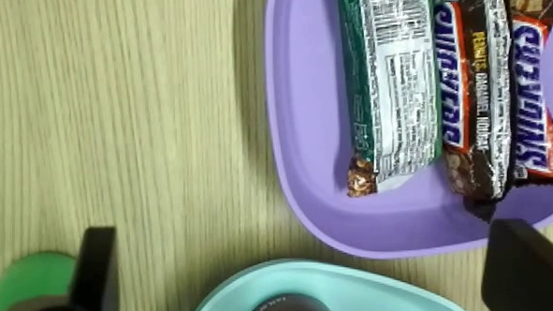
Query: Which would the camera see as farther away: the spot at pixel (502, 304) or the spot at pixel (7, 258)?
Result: The spot at pixel (7, 258), by depth.
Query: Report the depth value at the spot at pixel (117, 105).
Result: Estimated at 33.8 cm.
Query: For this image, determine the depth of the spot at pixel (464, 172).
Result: About 37.2 cm from the camera.
